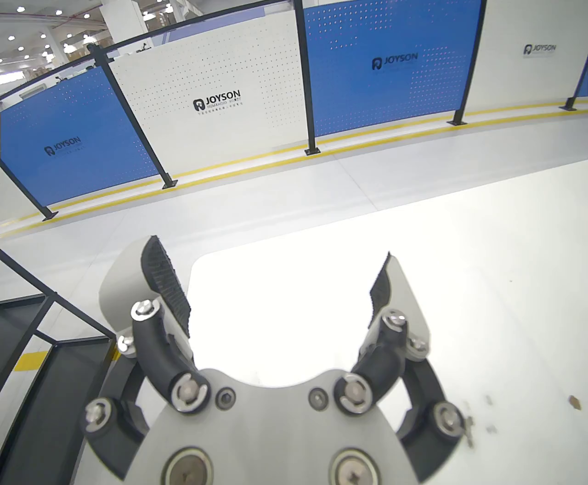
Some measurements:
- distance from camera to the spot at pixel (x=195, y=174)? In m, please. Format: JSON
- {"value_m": 2.13}
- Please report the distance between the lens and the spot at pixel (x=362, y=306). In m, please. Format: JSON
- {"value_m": 0.29}
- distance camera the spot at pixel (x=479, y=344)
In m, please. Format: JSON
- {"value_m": 0.23}
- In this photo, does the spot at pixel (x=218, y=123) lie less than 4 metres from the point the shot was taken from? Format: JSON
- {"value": true}
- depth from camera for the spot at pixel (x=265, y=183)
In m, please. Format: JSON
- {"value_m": 1.86}
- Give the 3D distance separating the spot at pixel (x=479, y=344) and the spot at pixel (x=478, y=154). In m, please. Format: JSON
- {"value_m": 2.08}
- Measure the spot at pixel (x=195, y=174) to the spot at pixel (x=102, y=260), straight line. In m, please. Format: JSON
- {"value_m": 1.10}
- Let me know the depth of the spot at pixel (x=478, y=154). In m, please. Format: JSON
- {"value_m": 1.61}
